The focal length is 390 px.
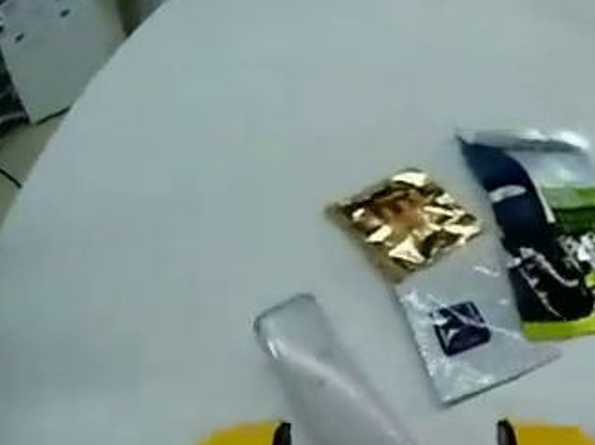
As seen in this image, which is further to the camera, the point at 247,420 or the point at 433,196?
the point at 433,196

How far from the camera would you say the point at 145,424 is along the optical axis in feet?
0.479

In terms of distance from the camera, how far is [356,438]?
106 millimetres

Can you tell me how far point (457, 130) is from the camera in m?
0.249

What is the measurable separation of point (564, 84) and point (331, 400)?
0.359 meters

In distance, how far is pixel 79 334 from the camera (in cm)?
18.4

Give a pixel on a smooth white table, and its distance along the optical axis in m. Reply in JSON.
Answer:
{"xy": [165, 139], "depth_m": 0.295}

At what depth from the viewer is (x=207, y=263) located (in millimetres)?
201

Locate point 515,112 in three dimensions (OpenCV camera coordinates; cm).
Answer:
(16.6, -9.2, 26.1)

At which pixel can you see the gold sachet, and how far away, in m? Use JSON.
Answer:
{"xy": [404, 216], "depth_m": 0.201}

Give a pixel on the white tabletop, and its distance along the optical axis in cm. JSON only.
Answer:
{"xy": [183, 177], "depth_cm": 25.6}

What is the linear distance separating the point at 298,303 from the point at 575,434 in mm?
105

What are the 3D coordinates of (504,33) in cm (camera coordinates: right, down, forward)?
(24.1, -24.5, 39.0)

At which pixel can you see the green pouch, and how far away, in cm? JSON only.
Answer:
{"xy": [579, 250], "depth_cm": 16.5}

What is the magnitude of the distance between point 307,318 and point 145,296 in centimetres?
10.2

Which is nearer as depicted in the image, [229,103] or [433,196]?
[433,196]

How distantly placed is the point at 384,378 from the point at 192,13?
0.663 m

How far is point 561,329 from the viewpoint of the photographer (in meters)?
0.140

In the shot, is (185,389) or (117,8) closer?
(185,389)

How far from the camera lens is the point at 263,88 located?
1.074 feet

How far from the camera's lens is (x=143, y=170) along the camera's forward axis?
272 mm
